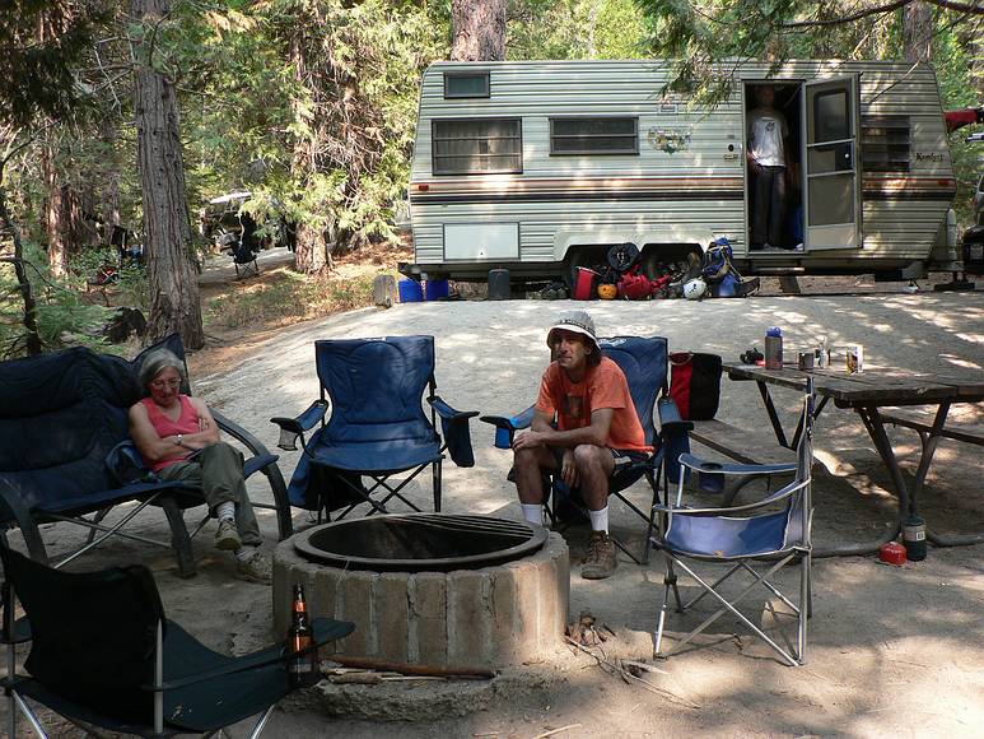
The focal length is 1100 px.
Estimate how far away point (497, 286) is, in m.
10.875
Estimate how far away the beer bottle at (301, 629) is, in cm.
237.5
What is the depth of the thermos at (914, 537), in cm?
433.2
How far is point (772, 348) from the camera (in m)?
5.441
